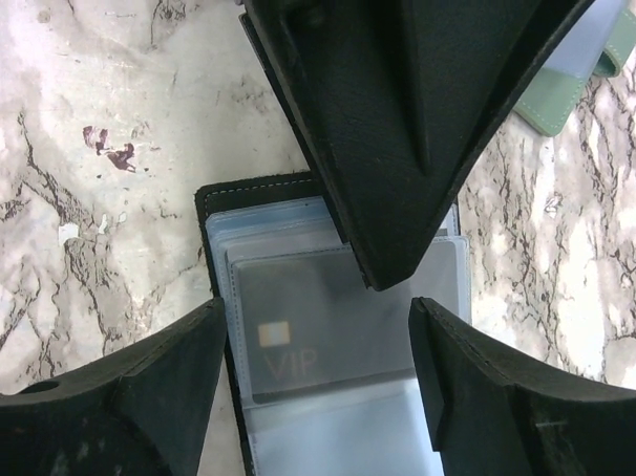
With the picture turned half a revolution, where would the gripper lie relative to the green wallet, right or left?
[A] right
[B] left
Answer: A
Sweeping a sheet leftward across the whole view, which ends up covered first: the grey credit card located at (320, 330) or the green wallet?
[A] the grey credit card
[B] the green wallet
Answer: B
